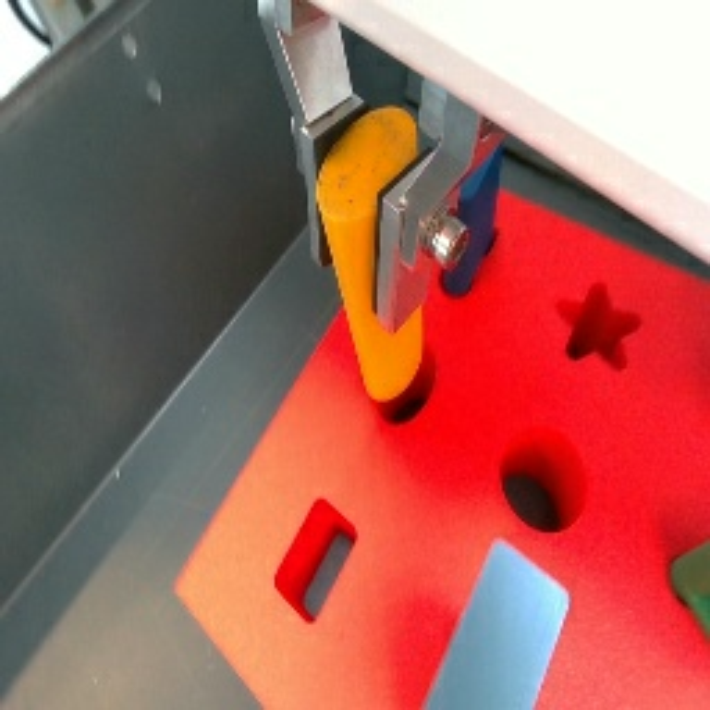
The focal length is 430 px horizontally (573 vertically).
1. Is the surface at x=289, y=131 at less than 0.5 m from the camera? Answer in JSON.
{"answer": true}
2. Any idea how far the surface at x=298, y=445 is from the surface at x=603, y=425 in meters? Answer in JSON.
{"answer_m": 0.139}
3. Compute the norm of the vector from the surface at x=201, y=617 to the surface at x=578, y=669. Give it in meters. Answer in JSON.
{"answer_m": 0.152}
4. If you stretched a string from the surface at x=359, y=40 straight to the surface at x=289, y=131, how long would it be in meters? Answer in JSON.
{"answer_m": 0.077}
5. Estimate depth: the surface at x=298, y=445. Give it in meters. Answer in JSON.
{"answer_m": 0.211}
6. what depth is the surface at x=603, y=425 at
Give it in meters. Answer in JSON.
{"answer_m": 0.189}
7. please estimate depth for the surface at x=359, y=40
Give it in meters. Answer in JSON.
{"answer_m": 0.319}
